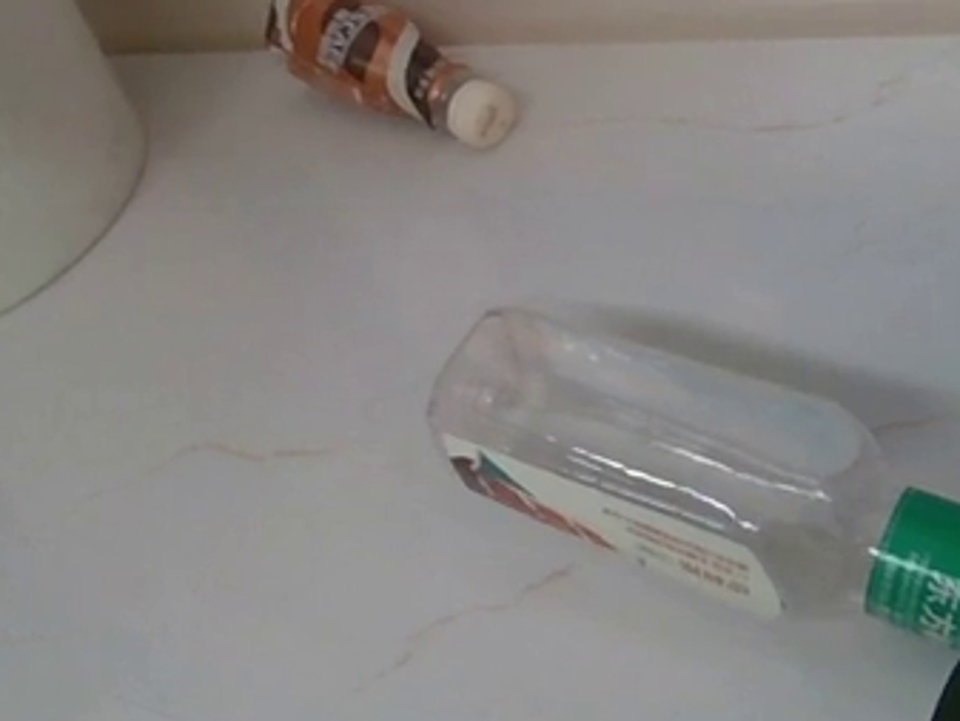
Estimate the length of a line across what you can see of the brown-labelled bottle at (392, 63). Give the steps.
Actual span ≈ 5.1 cm
Opposite edges: (370, 110), (412, 23)
Span in the image = √((412 − 370)² + (110 − 23)²) = 97 px
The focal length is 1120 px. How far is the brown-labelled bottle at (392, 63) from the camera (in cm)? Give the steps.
Distance from the camera = focal length × actual span ÷ span in the image = 1120 × 5.1 ÷ 97 = 58.9 cm
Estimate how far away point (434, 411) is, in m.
0.385
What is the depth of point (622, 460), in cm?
34.9
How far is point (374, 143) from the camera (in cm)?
62.0
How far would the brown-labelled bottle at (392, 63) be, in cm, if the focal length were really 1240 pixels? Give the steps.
Distance from the camera = focal length × actual span ÷ span in the image = 1240 × 5.1 ÷ 97 = 65.2 cm
